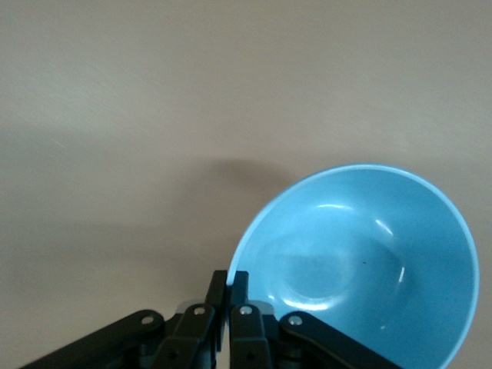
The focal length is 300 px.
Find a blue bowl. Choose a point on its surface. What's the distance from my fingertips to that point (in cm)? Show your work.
Where the fingertips would meet: pixel (229, 300), depth ≈ 16.4 cm
Blue bowl: pixel (363, 247), depth ≈ 18.3 cm
Ahead = object depth - fingertip depth = 18.3 - 16.4 = 1.9 cm
Right of the fingertips ≈ 8.1 cm
Down from the fingertips ≈ -2.5 cm
Straight-line distance = sqrt(ahead^2 + right^2 + down^2) = sqrt(1.9^2 + 8.1^2 + (-2.5)^2) = 8.7 cm
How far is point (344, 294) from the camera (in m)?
0.187
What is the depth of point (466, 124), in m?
0.253
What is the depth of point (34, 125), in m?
0.226
